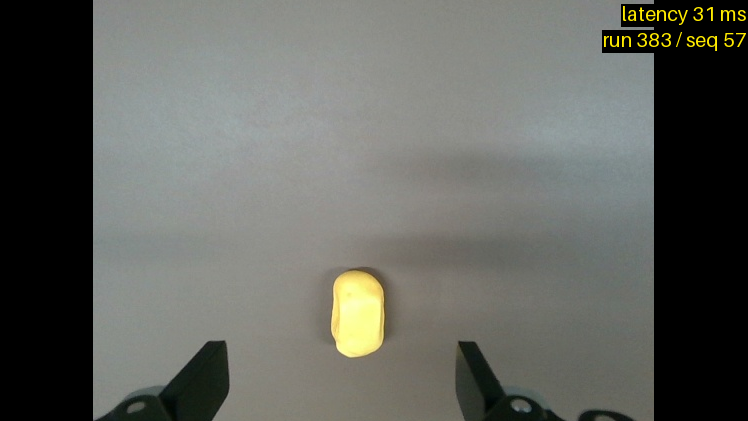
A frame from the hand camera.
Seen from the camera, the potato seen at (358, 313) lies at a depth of 37.8cm.
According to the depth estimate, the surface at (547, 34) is 37.5cm from the camera.
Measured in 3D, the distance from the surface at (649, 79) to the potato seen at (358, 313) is 36.3cm.
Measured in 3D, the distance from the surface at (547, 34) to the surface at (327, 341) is 38.9cm.
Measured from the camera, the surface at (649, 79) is 38.1cm away.
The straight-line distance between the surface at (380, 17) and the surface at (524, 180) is 21.5cm.
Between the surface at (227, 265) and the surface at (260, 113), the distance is 16.7cm.
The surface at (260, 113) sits 39.3cm from the camera.
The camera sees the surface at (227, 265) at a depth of 42.0cm.
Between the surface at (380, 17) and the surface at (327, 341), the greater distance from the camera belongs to the surface at (327, 341).
